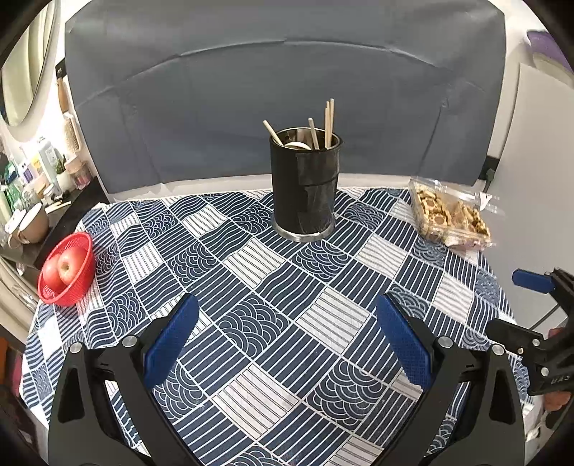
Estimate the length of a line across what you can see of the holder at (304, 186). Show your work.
Real size ~ 9.6 cm
Edge pixels: (273, 189), (336, 187)
Apparent size = sqrt((336 - 273)**2 + (189 - 187)**2) = 63 px
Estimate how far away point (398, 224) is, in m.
0.393
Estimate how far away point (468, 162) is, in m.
0.448
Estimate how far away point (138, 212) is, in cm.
43.1
